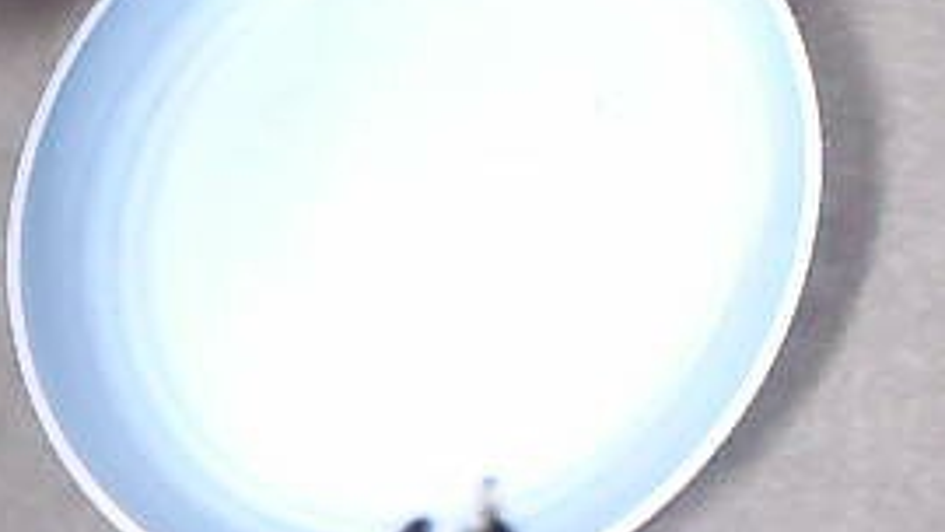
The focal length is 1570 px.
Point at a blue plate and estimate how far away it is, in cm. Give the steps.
Pixel: (113, 439)
Edge pixels: (9, 280), (821, 129)
Size in pixels = sqrt((821 - 9)^2 + (280 - 129)^2) = 826 px
Real size ≈ 20.1 cm
Distance from the camera = focal length * real size / size in pixels = 1570 * 20.1 / 826 = 38.2 cm
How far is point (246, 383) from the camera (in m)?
0.39
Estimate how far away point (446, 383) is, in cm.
37.6
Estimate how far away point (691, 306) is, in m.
0.36
